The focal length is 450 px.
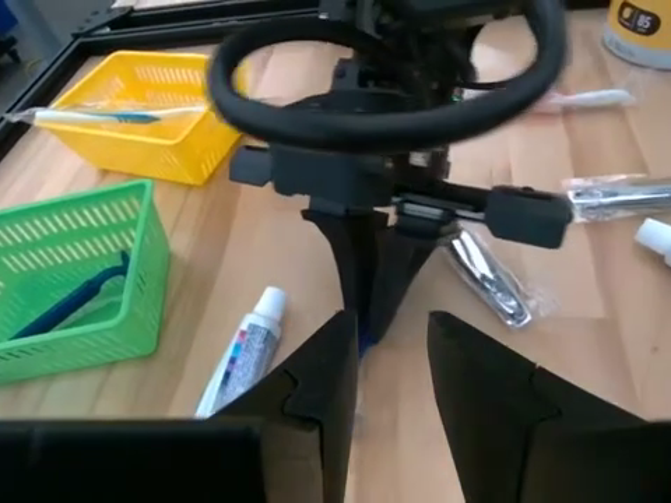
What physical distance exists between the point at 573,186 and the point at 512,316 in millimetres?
117

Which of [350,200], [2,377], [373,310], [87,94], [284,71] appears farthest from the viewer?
[284,71]

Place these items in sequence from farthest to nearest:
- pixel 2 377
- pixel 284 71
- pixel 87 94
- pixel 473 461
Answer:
pixel 284 71 > pixel 87 94 > pixel 2 377 > pixel 473 461

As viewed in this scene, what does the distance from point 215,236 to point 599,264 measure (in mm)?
260

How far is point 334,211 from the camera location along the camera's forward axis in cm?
23.6

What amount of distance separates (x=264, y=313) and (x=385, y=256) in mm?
81

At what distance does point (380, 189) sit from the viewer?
17.6cm

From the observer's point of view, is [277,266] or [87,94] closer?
[277,266]

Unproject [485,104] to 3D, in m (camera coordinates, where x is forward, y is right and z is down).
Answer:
(0.108, 0.036, -0.036)

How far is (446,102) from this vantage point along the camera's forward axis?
21.2 cm

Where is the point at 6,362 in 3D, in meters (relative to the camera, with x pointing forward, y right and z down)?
(0.259, -0.185, 0.063)

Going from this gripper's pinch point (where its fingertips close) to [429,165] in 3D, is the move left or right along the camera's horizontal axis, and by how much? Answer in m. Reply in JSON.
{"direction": "right", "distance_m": 0.029}

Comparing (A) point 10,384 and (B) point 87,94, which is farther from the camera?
(B) point 87,94

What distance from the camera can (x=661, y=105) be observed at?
0.343 metres

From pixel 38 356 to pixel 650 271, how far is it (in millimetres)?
357

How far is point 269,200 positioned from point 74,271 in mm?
152

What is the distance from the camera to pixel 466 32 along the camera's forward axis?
20.2cm

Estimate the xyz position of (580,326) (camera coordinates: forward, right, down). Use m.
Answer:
(0.247, 0.137, 0.042)

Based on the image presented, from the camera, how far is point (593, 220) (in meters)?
0.288

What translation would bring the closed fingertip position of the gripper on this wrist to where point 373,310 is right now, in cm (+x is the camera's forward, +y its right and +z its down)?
(14.5, 0.7, 1.3)

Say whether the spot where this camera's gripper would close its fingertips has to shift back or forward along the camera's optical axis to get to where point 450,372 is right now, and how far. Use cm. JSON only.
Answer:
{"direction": "back", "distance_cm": 2.3}

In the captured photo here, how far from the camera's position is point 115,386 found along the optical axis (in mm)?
278

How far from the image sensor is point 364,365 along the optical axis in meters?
0.256

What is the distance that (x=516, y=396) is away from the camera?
6.3cm

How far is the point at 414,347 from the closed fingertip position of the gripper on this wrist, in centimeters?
15.5

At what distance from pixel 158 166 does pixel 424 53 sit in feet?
0.820

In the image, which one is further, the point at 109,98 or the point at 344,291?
the point at 109,98
